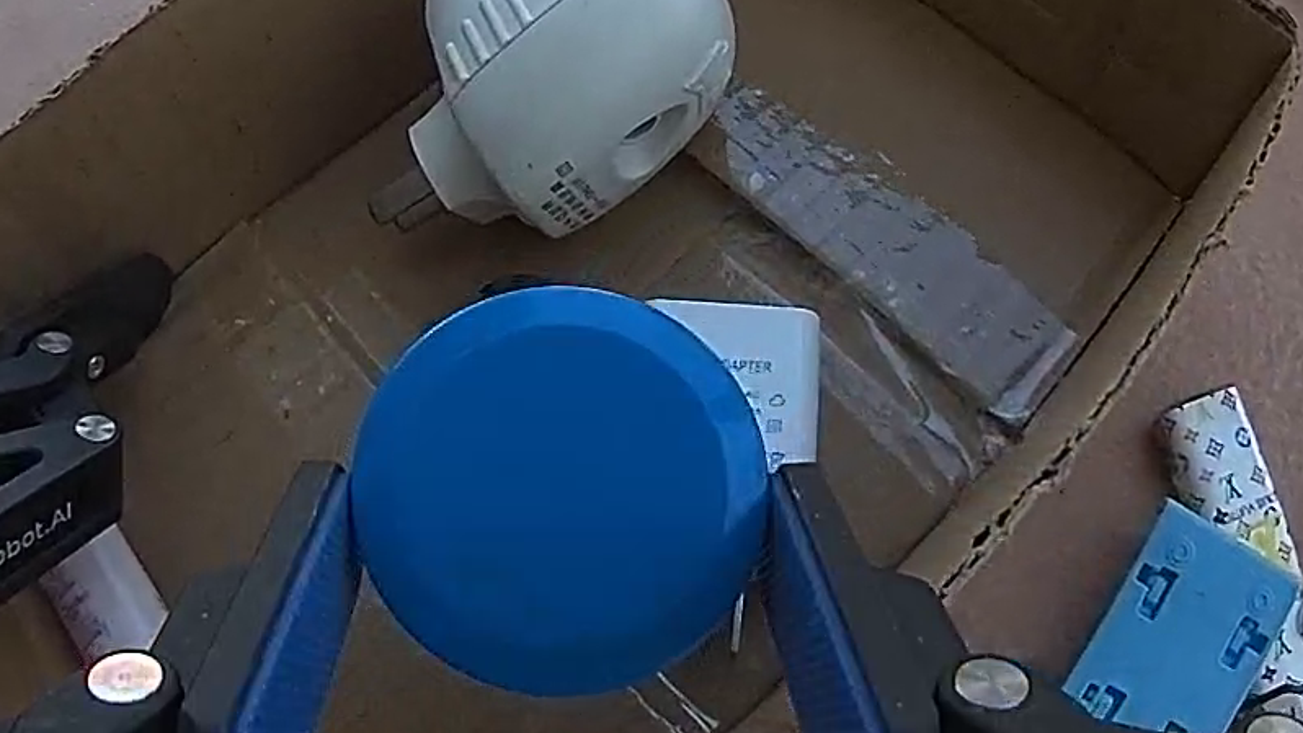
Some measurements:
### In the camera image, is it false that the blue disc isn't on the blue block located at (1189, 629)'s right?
No.

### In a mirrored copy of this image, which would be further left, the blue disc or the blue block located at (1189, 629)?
The blue block.

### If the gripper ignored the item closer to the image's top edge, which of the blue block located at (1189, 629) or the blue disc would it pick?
The blue block.

